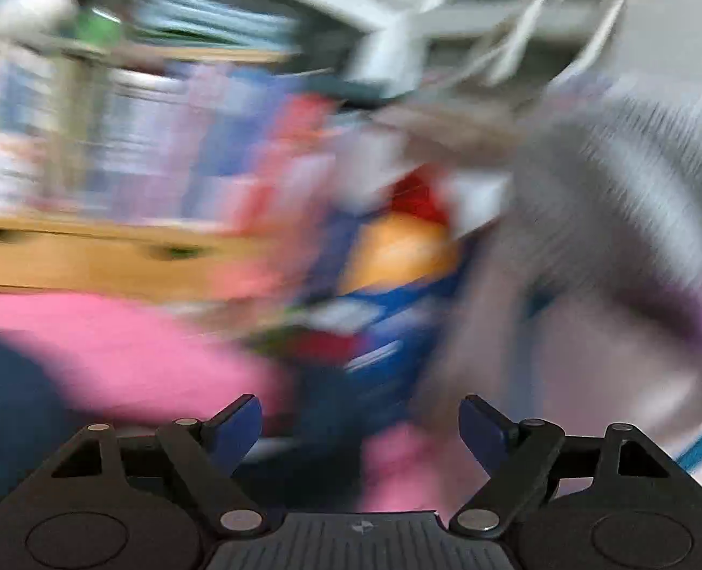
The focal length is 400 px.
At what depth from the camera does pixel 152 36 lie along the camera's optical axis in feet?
1.23

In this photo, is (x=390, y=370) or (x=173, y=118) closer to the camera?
(x=390, y=370)

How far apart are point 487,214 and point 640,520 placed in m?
0.26

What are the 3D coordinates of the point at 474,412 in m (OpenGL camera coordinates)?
(0.036, -0.037, -0.110)

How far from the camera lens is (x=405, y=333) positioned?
0.30 m

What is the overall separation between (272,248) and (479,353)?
0.786 feet

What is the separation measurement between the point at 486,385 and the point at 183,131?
420mm

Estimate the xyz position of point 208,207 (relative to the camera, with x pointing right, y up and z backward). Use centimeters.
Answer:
(-17.9, 9.9, -48.3)

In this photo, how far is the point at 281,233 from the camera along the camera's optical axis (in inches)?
16.48

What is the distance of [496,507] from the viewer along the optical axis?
5.7 cm

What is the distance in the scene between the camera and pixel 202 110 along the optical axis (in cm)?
43.1

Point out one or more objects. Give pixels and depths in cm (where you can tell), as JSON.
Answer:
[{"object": "grey bag", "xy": [649, 237]}, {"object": "pink cloth", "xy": [137, 348]}, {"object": "blue box", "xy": [394, 296], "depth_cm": 29.7}]

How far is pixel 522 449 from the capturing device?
0.249 ft

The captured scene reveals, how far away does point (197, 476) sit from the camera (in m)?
0.07

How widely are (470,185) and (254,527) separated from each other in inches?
10.82

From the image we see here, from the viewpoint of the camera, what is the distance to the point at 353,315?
0.30 metres

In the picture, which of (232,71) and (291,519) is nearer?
(291,519)

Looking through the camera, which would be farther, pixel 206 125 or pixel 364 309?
pixel 206 125
